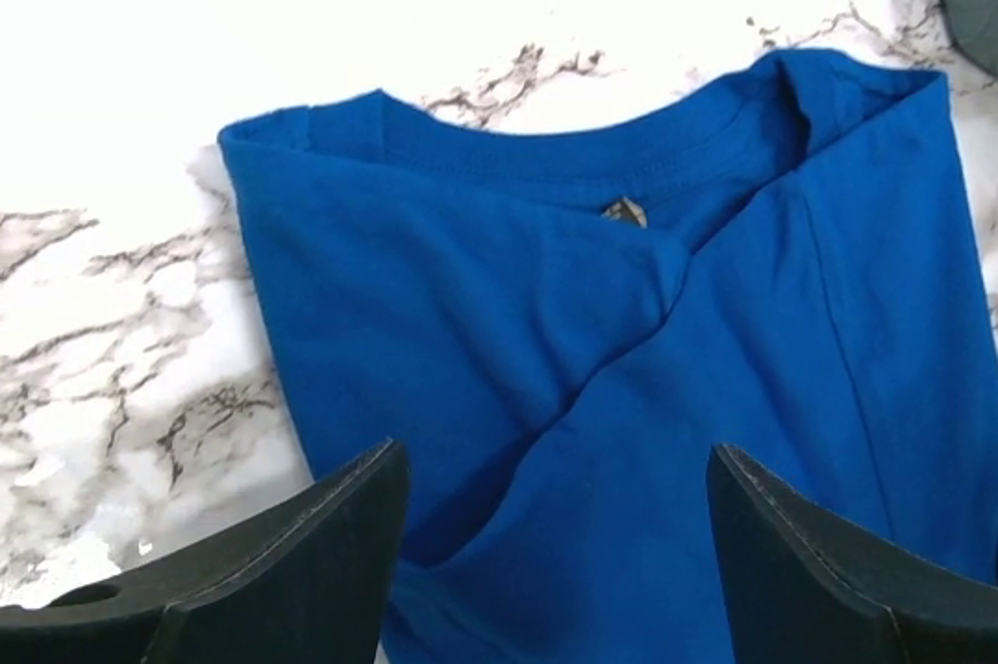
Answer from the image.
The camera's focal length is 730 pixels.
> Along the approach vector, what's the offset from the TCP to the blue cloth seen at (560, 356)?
Measured along the approach axis, the fingertips are short of the blue cloth seen at (560, 356) by 44 mm.
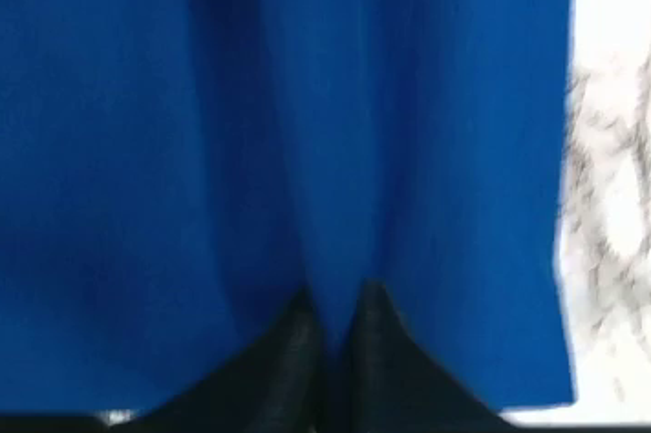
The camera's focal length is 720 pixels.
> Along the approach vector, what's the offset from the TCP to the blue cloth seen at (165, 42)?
Measured along the approach axis, the fingertips are short of the blue cloth seen at (165, 42) by 31 mm.
